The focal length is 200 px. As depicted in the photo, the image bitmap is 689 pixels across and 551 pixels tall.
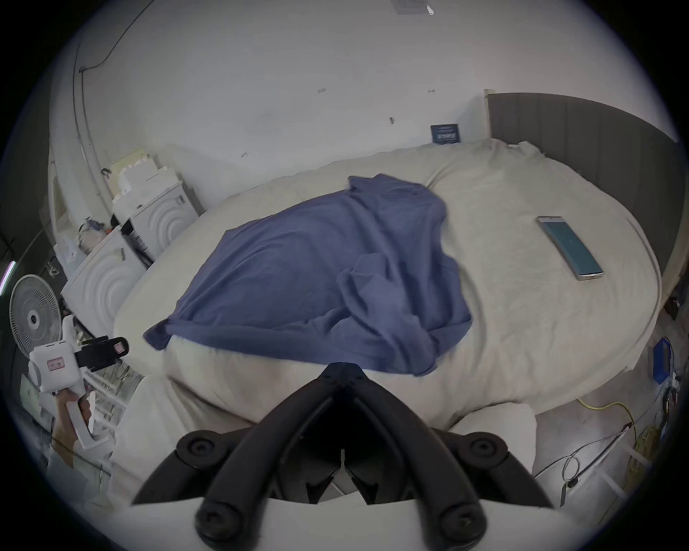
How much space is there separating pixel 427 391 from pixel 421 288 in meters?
0.128

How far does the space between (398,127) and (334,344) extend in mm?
1234

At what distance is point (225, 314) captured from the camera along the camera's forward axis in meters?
0.321

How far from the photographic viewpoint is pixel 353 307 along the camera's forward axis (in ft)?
0.837

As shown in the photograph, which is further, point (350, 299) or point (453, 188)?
point (453, 188)

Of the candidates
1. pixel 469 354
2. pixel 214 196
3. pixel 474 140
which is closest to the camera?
pixel 469 354

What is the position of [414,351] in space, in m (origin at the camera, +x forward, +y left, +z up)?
(0.193, -0.072, -0.078)

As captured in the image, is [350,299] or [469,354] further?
[350,299]

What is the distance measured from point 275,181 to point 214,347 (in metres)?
1.101

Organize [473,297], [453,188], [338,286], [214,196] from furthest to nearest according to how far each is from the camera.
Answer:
[214,196] > [453,188] > [338,286] > [473,297]

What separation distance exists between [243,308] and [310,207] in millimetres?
321

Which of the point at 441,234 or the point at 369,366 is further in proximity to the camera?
the point at 441,234

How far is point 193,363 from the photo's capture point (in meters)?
0.263

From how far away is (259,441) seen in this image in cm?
4.5

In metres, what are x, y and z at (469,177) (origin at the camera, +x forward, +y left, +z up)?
(0.448, -0.341, 0.270)

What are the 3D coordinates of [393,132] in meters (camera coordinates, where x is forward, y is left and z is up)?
(0.980, -0.283, 0.842)

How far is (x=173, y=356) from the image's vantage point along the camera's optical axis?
28.5 centimetres

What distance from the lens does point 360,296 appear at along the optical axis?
10.47 inches

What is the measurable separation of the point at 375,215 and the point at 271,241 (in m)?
0.243

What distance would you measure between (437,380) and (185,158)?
1996 mm

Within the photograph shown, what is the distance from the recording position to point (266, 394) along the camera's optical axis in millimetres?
215

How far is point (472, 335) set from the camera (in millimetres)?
190

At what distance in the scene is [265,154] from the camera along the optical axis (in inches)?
44.93
